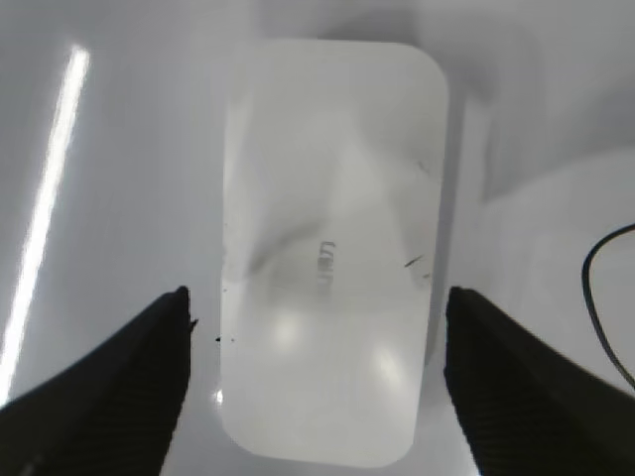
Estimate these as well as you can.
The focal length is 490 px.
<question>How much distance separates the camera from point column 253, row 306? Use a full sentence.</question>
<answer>Point column 253, row 306 appears at a camera distance of 0.143 metres.</answer>
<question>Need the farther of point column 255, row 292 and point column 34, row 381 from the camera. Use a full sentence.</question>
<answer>Comparing how far point column 255, row 292 and point column 34, row 381 are from the camera, the farther is point column 34, row 381.</answer>
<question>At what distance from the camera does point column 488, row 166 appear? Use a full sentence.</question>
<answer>Seen from the camera, point column 488, row 166 lies at a depth of 0.164 metres.</answer>
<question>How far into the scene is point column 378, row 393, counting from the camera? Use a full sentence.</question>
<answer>The scene depth at point column 378, row 393 is 0.146 metres.</answer>
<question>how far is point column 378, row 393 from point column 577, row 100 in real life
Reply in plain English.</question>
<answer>Straight-line distance, point column 577, row 100 to point column 378, row 393: 0.111 metres.</answer>
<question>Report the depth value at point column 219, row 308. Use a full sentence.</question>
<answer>Looking through the camera, point column 219, row 308 is about 0.187 metres away.</answer>
